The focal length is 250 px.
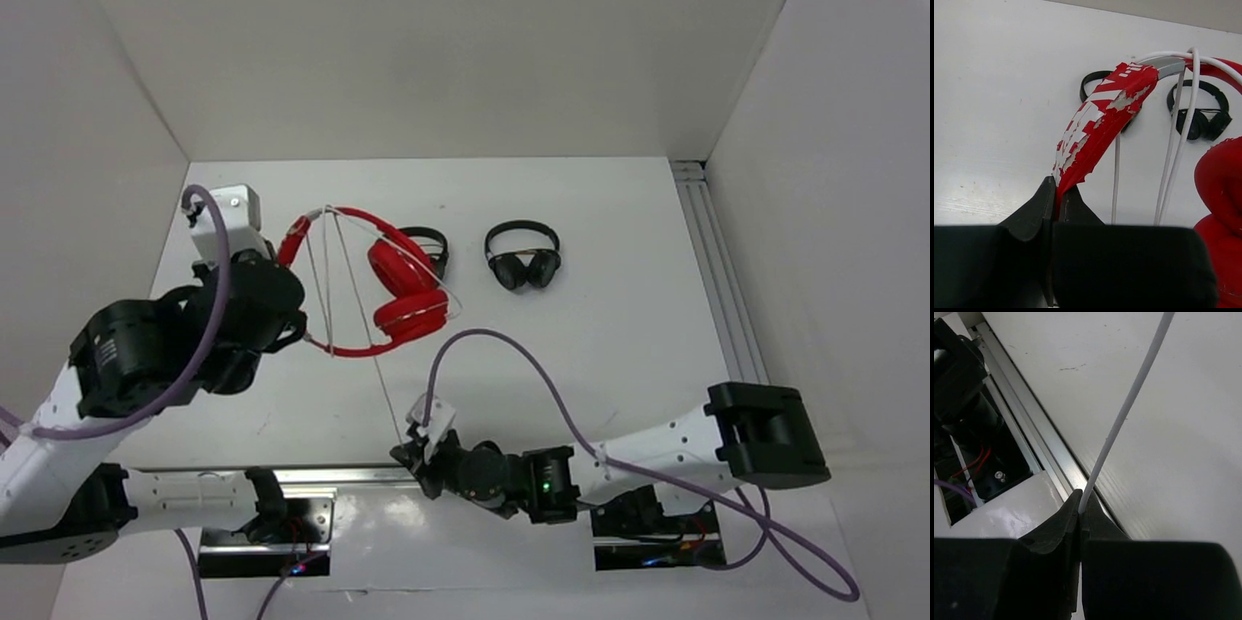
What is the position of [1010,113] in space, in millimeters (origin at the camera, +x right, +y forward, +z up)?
(-178, 565, 91)

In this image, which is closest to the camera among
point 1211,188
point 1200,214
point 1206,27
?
point 1211,188

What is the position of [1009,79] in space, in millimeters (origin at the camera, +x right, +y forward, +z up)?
(-188, 592, 179)

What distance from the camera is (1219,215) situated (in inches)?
7.64

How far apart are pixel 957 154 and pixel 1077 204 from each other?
0.494m

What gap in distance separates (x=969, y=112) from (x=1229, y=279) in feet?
1.806

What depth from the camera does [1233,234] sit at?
18.5cm

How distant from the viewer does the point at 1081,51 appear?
65.3 cm

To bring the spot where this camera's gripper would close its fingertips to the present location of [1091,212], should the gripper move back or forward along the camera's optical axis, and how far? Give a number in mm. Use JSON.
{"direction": "back", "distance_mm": 56}

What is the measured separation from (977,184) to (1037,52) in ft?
1.168

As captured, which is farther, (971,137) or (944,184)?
(971,137)

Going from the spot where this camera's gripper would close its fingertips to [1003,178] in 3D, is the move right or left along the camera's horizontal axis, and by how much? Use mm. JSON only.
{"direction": "left", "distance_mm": 162}

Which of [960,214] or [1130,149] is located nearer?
[960,214]

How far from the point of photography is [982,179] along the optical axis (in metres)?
0.508

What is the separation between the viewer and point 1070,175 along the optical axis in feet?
0.380

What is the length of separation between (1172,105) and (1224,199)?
1.531 feet

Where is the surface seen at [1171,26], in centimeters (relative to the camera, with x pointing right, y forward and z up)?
(23.8, 73.3, 36.3)

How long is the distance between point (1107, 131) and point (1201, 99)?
2.089ft

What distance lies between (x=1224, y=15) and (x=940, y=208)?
0.854 meters

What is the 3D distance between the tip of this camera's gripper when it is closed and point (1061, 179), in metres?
0.033

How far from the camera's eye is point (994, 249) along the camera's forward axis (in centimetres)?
3.7

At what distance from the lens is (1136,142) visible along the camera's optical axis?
1.964 ft

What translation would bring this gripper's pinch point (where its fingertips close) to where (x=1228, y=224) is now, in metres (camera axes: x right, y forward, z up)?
(0.118, 0.040, -0.033)

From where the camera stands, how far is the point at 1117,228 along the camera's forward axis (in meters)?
0.034

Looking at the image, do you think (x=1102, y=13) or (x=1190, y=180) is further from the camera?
(x=1102, y=13)

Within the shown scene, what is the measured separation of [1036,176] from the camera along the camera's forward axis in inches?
20.92

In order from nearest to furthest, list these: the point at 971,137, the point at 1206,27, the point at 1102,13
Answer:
the point at 971,137
the point at 1102,13
the point at 1206,27
